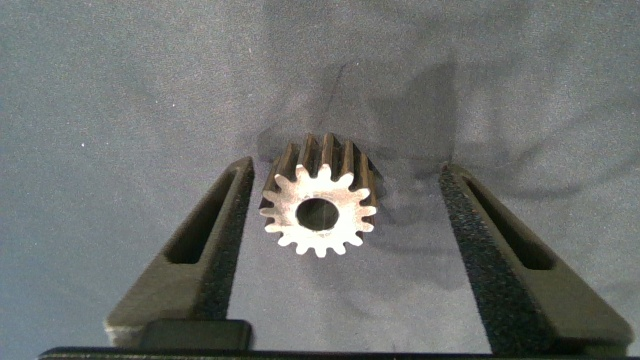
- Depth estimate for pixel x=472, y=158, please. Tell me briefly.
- In camera coordinates, pixel x=472, y=158 has a depth of 5 inches.
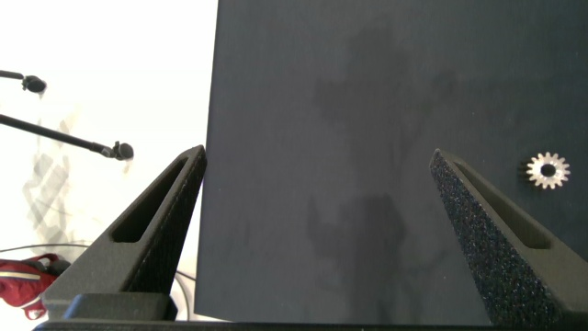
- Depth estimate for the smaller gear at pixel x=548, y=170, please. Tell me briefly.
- In camera coordinates, the smaller gear at pixel x=548, y=170 has a depth of 14 inches.
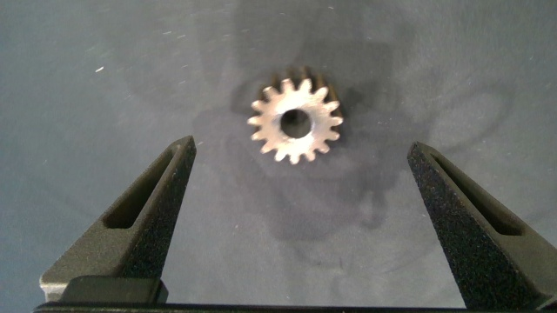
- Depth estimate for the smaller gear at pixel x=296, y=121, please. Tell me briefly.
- In camera coordinates, the smaller gear at pixel x=296, y=121 has a depth of 5 inches.
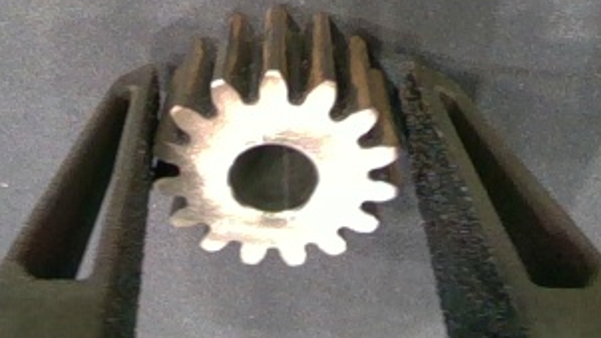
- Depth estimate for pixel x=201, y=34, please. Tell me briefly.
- In camera coordinates, pixel x=201, y=34 has a depth of 5 inches.
